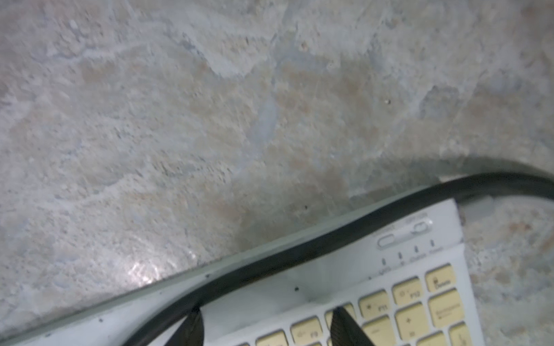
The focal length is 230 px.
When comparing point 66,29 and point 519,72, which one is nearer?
point 66,29

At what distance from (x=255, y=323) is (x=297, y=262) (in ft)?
0.118

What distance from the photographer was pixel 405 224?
0.115 meters

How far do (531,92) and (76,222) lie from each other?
223mm

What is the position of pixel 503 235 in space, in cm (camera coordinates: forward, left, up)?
(12.1, -11.5, -3.0)

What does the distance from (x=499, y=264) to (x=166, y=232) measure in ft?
0.551

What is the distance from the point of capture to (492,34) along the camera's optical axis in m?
0.117

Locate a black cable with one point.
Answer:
(494, 183)

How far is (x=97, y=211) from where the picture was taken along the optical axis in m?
0.099

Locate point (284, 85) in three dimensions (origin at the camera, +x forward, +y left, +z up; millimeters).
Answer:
(107, -3, 37)

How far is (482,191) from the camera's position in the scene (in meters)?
0.115

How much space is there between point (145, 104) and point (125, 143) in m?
0.019

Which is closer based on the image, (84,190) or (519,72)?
(84,190)

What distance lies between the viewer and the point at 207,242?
105mm

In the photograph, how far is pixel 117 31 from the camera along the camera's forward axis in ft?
0.325

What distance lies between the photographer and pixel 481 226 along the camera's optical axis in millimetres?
120

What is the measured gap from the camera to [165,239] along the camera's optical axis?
10.3cm
